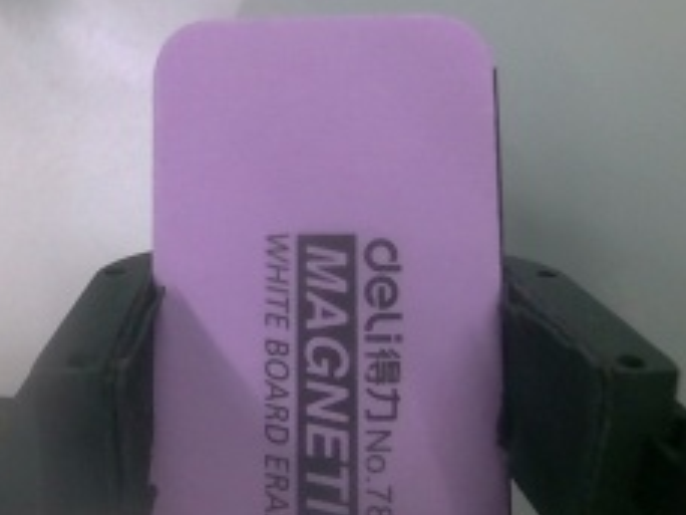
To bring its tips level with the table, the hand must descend 8 centimetres.
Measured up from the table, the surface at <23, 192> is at 0 centimetres.
